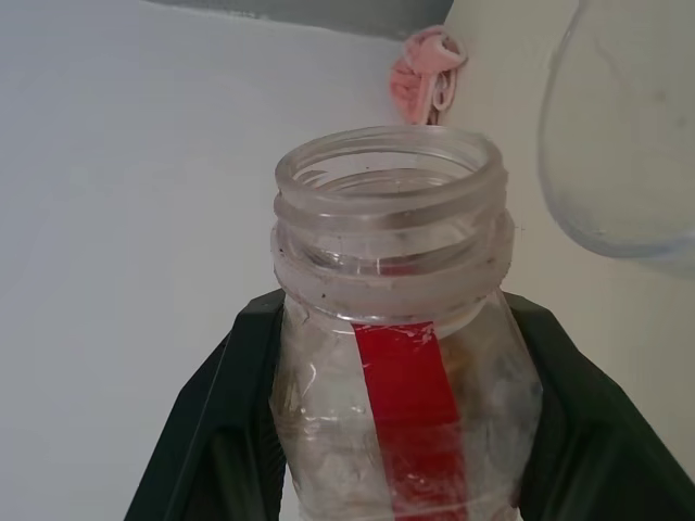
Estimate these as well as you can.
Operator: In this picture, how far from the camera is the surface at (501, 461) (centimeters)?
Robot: 6.5 cm
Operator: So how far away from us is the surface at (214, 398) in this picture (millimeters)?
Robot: 63 mm
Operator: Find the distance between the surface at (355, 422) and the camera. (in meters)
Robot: 0.063 m
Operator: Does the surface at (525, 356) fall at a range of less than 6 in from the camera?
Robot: yes
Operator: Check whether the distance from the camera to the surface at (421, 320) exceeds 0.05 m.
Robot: yes
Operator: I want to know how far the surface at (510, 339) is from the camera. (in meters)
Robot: 0.069 m
